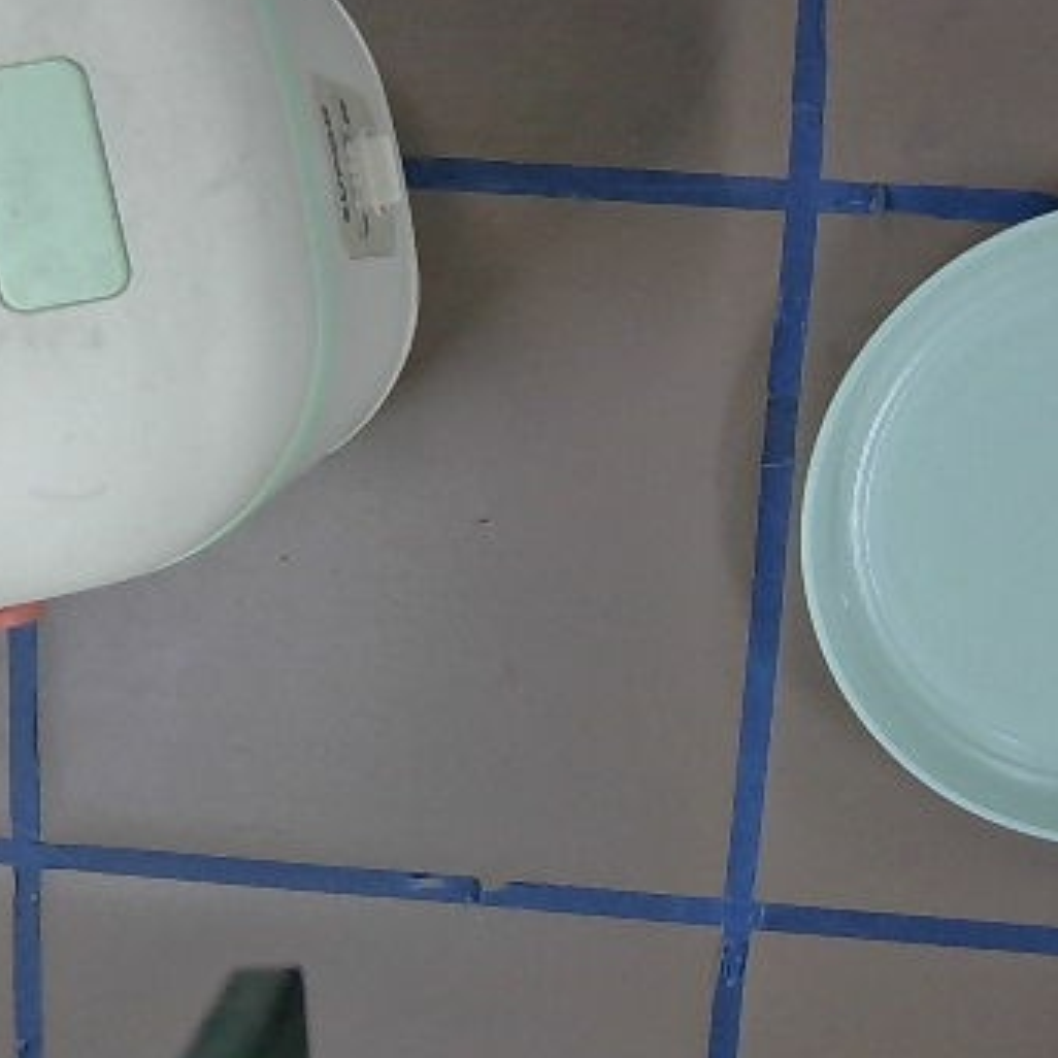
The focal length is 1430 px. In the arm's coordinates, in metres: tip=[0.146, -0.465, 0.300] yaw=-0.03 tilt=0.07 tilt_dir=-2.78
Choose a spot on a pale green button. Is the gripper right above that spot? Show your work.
Pale green button: pixel (35, 146)
Where the gripper would land: (730, 535)
Offset right in the picture ~ -0.130 m
Offset up in the picture ~ 0.107 m
Picture right, in the arm's axes = (cos(yaw), sin(yaw)) = (cos(-0.03), sin(-0.03)) = (1.000, -0.030)
Picture up, in the arm's axes = (-sin(yaw), cos(yaw)) = (0.030, 1.000)
Move = offset right * picture right + offset up * picture up = -0.130 * (1.000, -0.030) + 0.107 * (0.030, 1.000) = (-0.127, 0.111) m
New position = tip + move = (0.146, -0.465) + (-0.127, 0.111) = (0.019, -0.354) m
Length of the move = sqrt((-0.127)**2 + 0.111**2) = 0.169 m
Lined up (within 0.02 m)? 0.169 >= 0.02, so no
